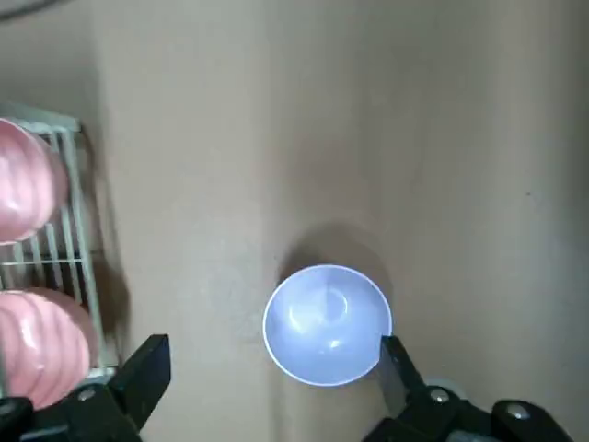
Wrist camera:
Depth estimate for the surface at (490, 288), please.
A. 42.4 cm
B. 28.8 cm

A. 42.4 cm

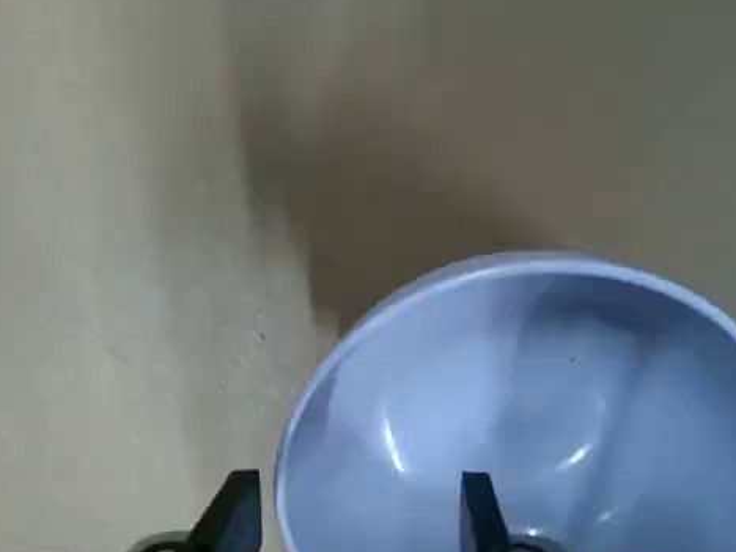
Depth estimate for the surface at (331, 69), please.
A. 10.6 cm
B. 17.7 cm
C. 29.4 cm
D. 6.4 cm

B. 17.7 cm

